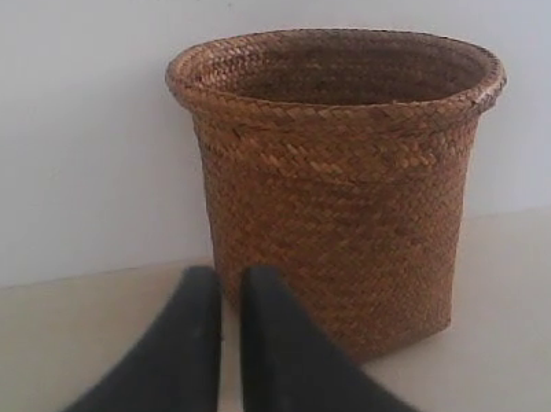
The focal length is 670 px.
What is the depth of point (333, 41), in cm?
64.8
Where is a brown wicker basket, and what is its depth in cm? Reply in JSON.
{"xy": [335, 133], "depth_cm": 43.0}
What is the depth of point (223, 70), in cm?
61.1
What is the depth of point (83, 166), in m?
0.631
